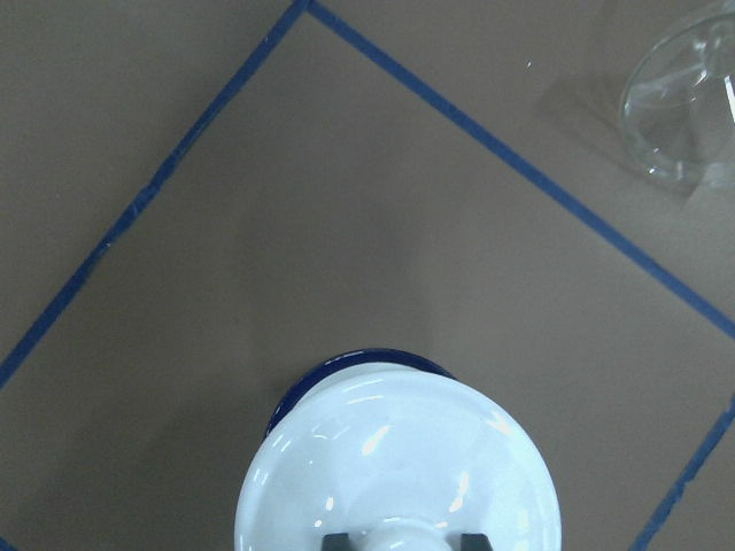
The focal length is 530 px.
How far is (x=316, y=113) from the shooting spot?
1.169ft

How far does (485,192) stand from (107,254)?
25.0 centimetres

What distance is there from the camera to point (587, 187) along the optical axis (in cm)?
36.0

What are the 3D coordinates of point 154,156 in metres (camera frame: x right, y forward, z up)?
(-0.140, 0.350, 0.080)

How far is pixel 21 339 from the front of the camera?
33.8 centimetres

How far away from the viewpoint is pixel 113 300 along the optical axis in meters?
0.34

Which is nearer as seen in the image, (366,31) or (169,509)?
(169,509)

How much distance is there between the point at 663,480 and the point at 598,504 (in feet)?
0.15

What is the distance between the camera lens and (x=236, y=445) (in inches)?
13.30

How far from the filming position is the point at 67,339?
13.31 inches

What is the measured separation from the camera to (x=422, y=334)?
0.35 meters

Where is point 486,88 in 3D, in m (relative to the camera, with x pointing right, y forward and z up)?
(0.081, 0.363, 0.129)

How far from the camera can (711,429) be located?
350 millimetres

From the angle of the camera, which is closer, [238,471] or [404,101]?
[238,471]

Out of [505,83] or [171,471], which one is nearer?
[171,471]

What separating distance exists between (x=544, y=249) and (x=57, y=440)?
1.101 ft

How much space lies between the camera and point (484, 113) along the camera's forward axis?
362 millimetres

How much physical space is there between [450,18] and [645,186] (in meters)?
0.18

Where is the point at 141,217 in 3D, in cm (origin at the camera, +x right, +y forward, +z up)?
(-14.7, 34.6, 3.9)

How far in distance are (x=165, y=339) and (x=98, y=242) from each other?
0.251ft

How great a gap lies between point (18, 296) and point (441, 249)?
274 millimetres
